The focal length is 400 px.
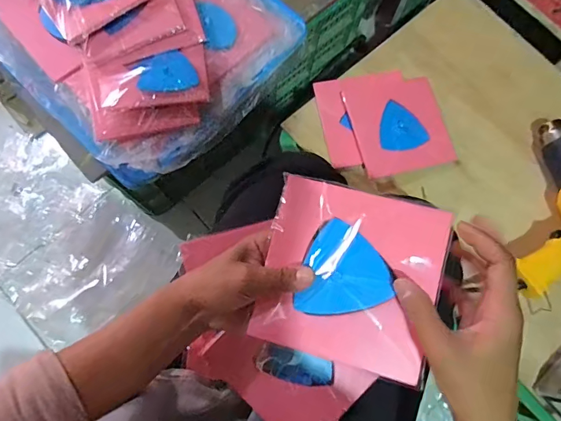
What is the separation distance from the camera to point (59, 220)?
86.9 centimetres

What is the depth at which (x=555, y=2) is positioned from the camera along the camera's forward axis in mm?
610

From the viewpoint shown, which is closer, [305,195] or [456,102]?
[305,195]

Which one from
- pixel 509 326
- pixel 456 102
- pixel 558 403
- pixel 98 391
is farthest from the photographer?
pixel 456 102

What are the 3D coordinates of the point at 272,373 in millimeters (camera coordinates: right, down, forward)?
(-8, 163, 396)

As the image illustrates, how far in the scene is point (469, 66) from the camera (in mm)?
636

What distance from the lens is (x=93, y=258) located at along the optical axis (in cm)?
84.1

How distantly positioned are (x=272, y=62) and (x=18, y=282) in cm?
70.4

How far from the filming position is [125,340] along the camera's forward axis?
321mm

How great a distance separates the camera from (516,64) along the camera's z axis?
2.106 feet

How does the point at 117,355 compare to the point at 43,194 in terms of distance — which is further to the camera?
the point at 43,194

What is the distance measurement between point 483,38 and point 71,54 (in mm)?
628

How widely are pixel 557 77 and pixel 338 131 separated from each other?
38.6 cm

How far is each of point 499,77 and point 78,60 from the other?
2.102 ft

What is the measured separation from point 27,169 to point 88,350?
0.75m

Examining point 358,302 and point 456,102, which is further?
point 456,102

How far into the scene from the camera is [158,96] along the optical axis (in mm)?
538

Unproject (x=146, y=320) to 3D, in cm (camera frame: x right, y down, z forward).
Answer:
(-11.0, 8.9, 32.3)

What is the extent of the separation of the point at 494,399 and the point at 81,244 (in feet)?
2.67

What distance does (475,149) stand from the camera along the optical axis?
59.3 centimetres

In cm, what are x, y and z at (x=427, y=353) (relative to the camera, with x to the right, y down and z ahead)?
(10.6, 10.3, 28.6)

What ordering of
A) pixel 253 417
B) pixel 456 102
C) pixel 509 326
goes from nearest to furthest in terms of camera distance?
pixel 509 326 → pixel 253 417 → pixel 456 102

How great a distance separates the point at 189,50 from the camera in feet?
1.84
